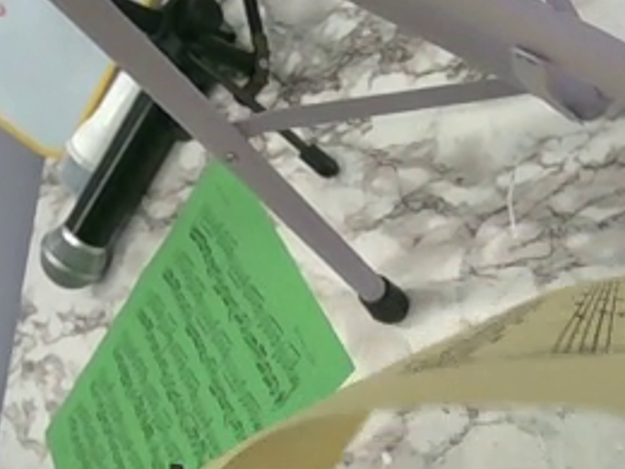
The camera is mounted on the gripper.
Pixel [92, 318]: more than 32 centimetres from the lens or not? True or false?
True.
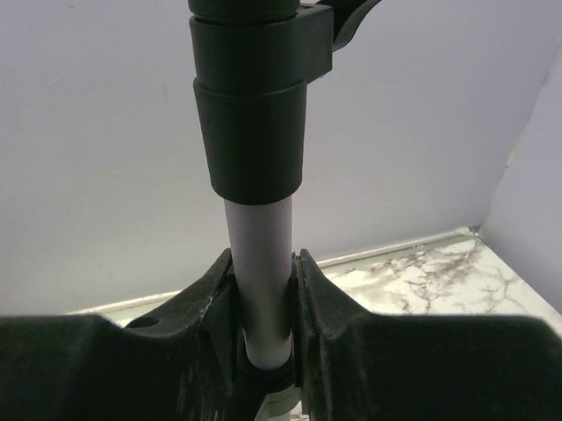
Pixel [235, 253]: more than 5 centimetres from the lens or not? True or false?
True.
